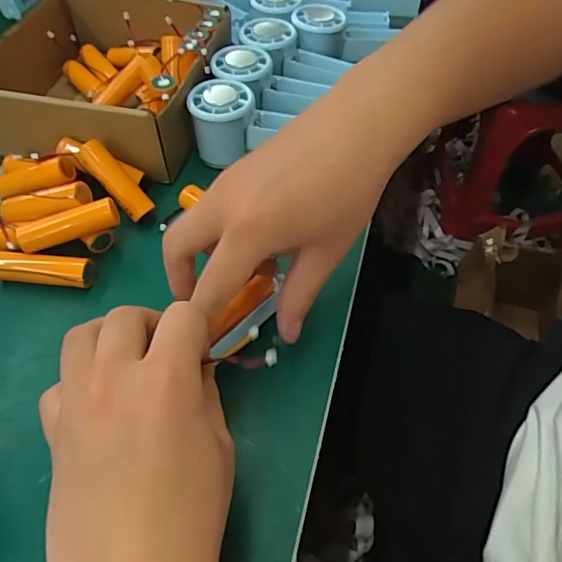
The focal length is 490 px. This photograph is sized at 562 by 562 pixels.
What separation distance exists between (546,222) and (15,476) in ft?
4.541

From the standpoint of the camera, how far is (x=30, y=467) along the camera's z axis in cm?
29.0

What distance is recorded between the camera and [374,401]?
21.01 inches

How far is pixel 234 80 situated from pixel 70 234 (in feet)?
0.647

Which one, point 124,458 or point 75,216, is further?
point 75,216

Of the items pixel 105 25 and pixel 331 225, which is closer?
pixel 331 225

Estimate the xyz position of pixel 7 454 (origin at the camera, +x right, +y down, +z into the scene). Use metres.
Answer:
(-0.163, 0.104, 0.294)

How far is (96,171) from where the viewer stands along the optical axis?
38.5 cm

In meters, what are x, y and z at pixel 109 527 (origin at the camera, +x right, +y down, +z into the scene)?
(-0.063, 0.091, 0.183)

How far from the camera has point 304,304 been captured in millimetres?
296

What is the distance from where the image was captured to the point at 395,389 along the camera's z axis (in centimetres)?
53.3

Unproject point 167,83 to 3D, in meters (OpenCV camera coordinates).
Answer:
(-0.094, -0.163, 0.399)

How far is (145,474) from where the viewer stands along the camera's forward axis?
7.64 inches

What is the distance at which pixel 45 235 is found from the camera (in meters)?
0.348

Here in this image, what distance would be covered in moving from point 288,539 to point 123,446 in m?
0.124

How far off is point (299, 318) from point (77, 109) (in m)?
0.247

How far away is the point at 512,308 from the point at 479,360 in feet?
2.171

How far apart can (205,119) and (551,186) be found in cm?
131.3

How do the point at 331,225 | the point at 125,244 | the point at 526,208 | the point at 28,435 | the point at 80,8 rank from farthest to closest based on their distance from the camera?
the point at 526,208, the point at 80,8, the point at 125,244, the point at 28,435, the point at 331,225

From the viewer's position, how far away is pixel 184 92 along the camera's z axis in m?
0.399

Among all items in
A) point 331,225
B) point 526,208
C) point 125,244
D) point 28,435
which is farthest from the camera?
point 526,208

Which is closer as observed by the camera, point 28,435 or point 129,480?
point 129,480

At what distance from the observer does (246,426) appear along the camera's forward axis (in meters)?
0.303
